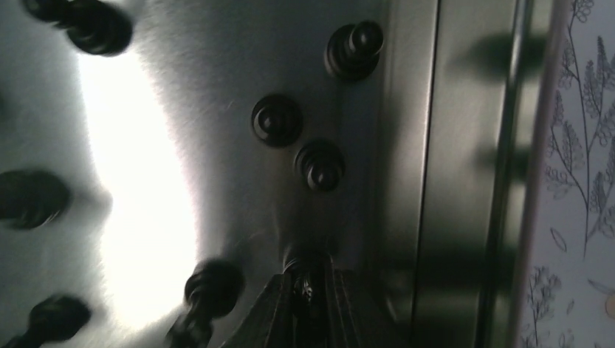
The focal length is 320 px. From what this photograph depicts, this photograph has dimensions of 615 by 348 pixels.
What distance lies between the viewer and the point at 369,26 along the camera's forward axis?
7.5 cm

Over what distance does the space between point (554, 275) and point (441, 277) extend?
1.78 inches

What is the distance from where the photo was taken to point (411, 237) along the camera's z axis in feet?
0.35

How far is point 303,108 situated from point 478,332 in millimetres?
104

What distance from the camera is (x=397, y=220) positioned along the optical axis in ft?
0.35

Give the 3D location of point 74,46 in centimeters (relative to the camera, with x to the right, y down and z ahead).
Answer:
(-6.7, -3.6, 9.0)

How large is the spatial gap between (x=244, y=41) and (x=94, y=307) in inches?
4.13

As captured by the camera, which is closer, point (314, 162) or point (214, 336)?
point (314, 162)

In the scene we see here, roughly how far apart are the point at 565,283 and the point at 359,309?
4.01 inches

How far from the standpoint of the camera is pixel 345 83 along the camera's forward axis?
0.324 feet

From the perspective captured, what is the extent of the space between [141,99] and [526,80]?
0.12 m

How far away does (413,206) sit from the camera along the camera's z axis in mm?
106

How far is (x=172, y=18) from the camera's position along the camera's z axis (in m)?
0.09

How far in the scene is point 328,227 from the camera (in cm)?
10.7

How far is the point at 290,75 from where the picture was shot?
0.322ft

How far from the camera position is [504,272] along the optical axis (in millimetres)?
114

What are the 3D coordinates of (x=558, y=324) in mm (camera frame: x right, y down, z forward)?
(97, 58, 120)

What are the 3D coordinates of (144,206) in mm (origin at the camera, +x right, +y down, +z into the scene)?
(-54, 11, 104)

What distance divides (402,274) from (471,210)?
32mm

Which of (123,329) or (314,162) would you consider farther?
(123,329)
